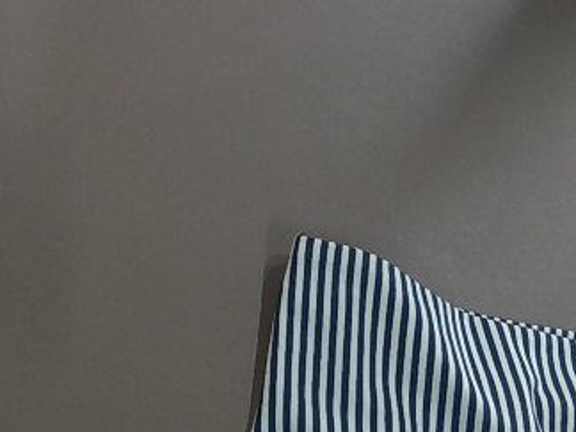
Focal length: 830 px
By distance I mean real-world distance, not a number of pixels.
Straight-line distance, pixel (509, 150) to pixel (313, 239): 11.8cm.
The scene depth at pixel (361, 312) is 36.6cm.
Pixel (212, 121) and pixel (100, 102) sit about 5.2cm from each other.
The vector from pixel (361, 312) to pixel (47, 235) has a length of 14.1cm.
